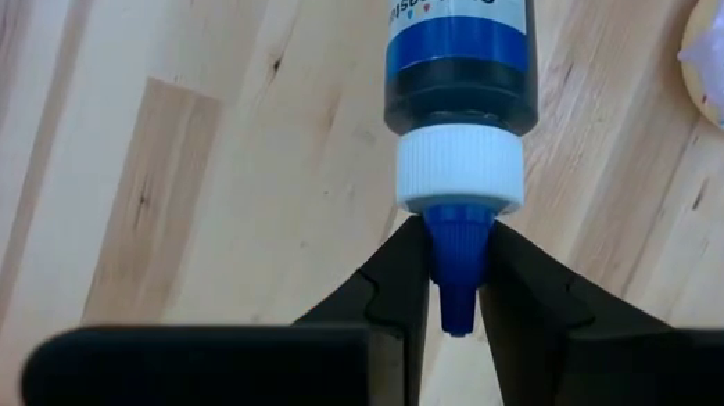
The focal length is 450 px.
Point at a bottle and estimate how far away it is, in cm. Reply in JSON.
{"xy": [461, 53], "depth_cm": 9.2}
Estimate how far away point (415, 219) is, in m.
0.10
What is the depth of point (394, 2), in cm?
10.5
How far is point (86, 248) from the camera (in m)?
0.22
